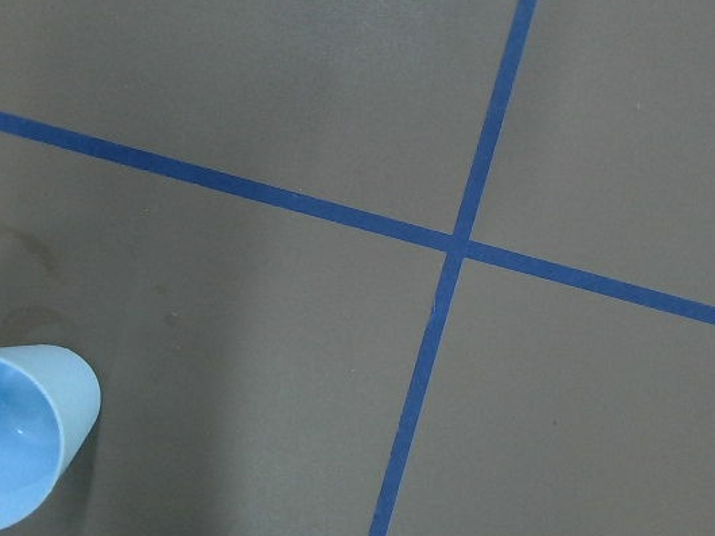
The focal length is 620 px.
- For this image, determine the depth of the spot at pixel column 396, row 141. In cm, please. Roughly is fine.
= 35
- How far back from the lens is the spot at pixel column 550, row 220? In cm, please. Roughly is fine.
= 36
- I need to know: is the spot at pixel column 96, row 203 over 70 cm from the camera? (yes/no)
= No.
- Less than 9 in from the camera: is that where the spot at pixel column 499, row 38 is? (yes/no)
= No.
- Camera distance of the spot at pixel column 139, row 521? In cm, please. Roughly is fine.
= 34
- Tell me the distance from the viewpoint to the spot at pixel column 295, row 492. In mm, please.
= 350
